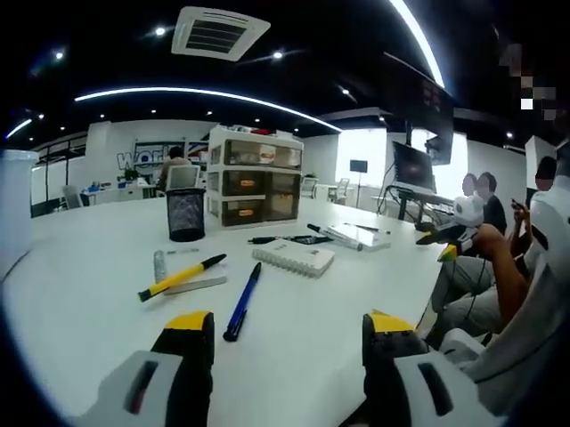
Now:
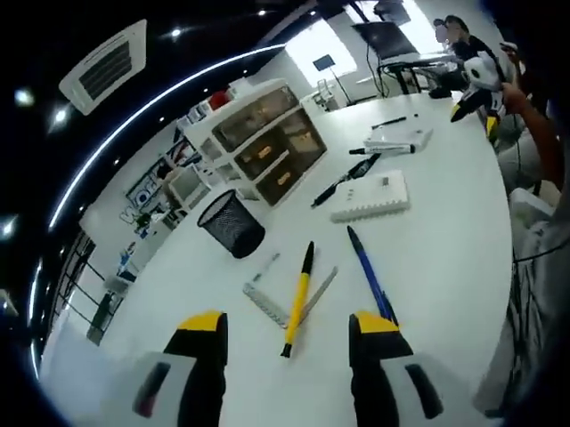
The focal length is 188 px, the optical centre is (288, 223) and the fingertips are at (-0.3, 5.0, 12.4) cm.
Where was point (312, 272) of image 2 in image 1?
[209, 269]
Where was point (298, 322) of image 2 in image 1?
[168, 287]
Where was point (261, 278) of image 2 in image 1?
[172, 254]
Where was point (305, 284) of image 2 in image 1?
[197, 271]
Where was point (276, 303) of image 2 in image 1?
[166, 270]
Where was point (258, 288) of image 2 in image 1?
[165, 258]
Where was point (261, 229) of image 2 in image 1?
[202, 234]
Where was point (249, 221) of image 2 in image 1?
[198, 224]
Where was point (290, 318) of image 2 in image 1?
[164, 281]
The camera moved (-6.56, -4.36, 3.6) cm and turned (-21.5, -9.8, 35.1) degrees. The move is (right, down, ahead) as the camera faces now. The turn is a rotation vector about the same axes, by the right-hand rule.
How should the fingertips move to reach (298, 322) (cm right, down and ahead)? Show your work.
Same point in image 1: (168, 287)
Lens distortion: too large to triangulate
Depth by eye ≈ 16.8 cm
Right of the camera ≈ 1.0 cm
Down from the camera ≈ 9.8 cm
From the fingertips = (right, down, depth) − fingertips = (1.0, 9.8, 16.8) − (-0.3, 5.0, 12.4) = (1.3, 4.8, 4.4) cm
Would the fingertips close on that exact spot? no
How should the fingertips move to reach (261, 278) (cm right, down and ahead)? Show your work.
Same point in image 1: (172, 254)
Lens distortion: too large to triangulate
Depth by eye ≈ 24.9 cm
Right of the camera ≈ -3.8 cm
Down from the camera ≈ 7.5 cm
From the fingertips = (right, down, depth) − fingertips = (-3.8, 7.5, 24.9) − (-0.3, 5.0, 12.4) = (-3.5, 2.5, 12.5) cm
Would the fingertips close on that exact spot? no
